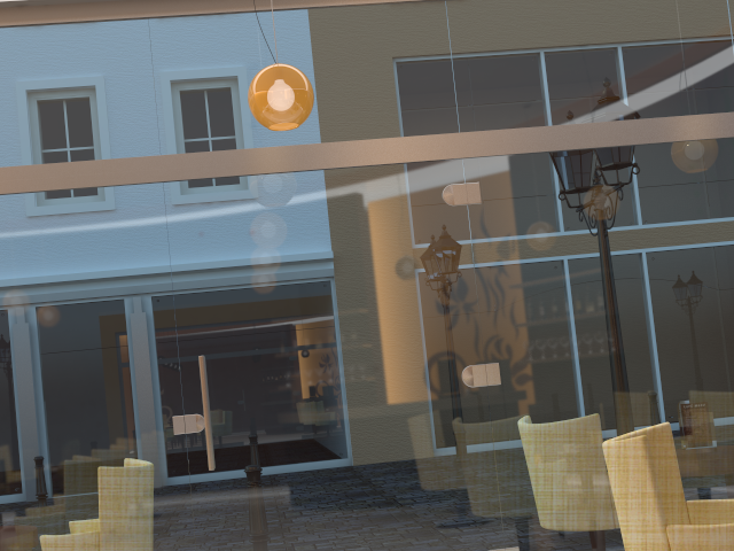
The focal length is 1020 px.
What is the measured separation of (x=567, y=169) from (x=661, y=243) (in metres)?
0.67

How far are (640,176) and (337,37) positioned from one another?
186 centimetres

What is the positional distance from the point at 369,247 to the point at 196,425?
1.33 m

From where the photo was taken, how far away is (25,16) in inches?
216

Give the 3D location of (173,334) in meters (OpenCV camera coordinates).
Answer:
(-1.03, 0.31, 5.37)

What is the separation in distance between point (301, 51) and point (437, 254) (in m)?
1.34

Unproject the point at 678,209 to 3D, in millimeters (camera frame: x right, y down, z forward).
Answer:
(1750, -368, 5768)

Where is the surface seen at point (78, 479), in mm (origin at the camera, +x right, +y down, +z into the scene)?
(-1502, 1059, 5229)

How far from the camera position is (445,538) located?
540 centimetres

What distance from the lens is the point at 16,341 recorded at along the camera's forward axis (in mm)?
5279

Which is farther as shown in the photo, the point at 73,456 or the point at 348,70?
the point at 348,70

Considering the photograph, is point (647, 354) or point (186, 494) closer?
point (186, 494)

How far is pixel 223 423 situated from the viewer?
535 centimetres

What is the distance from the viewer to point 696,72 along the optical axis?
19.3 ft

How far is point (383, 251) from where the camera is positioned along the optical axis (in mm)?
5553

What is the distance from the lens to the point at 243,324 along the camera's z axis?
542cm

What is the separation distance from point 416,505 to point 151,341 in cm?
166

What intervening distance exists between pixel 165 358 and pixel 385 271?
1270 mm

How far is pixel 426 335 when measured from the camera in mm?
5524

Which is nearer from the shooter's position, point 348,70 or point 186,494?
point 186,494

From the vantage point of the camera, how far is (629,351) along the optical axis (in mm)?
5641
